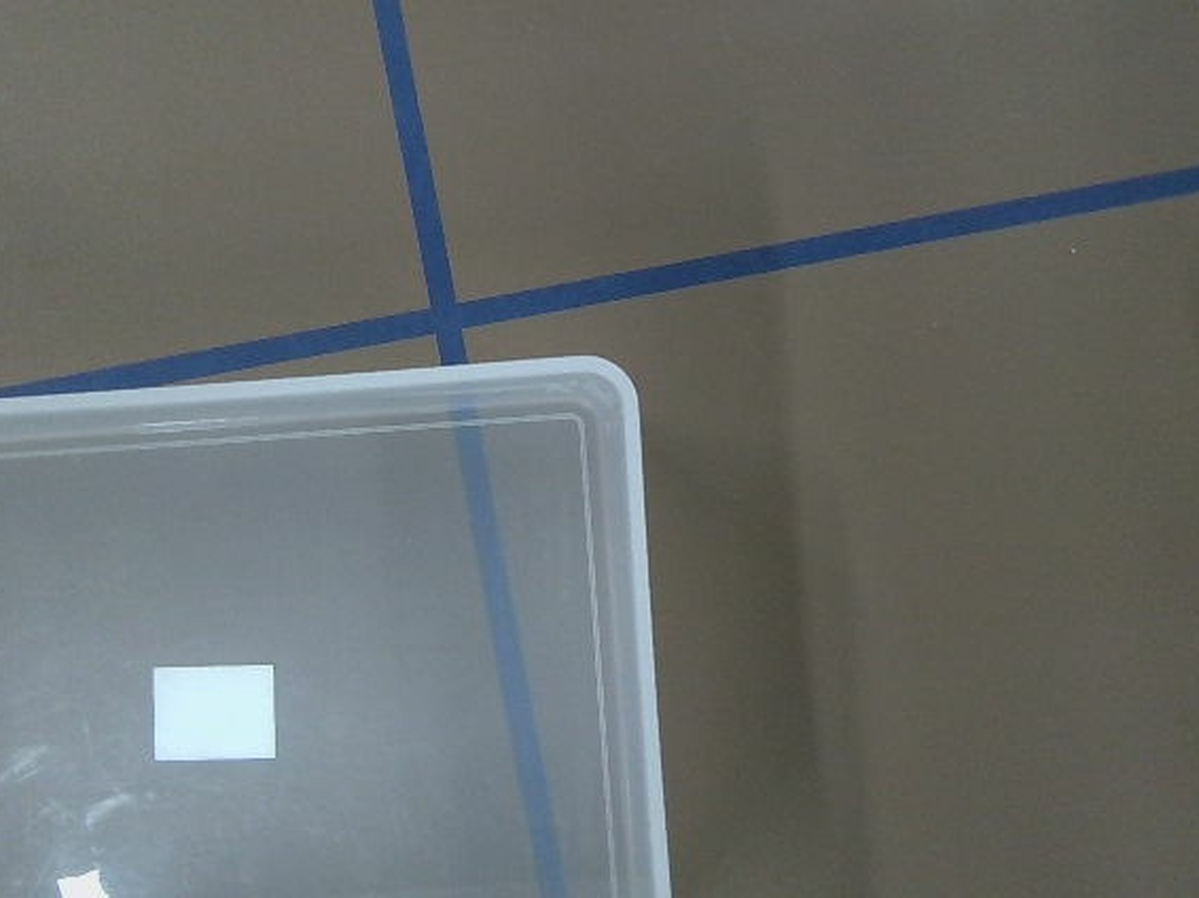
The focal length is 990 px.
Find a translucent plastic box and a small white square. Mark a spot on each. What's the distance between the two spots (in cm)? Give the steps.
Translucent plastic box: at (293, 638), depth ≈ 37.1 cm
Small white square: at (212, 708), depth ≈ 37.0 cm
Gap across the image ≈ 4.0 cm
Depth gap = 37.1 - 37.0 = 0.1 cm
Straight-line distance = sqrt(gap across the image^2 + depth gap^2) = sqrt(4.0^2 + 0.1^2) = 4.0 cm
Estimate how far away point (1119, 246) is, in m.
0.380
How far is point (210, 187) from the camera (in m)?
0.376
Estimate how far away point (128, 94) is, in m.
0.376
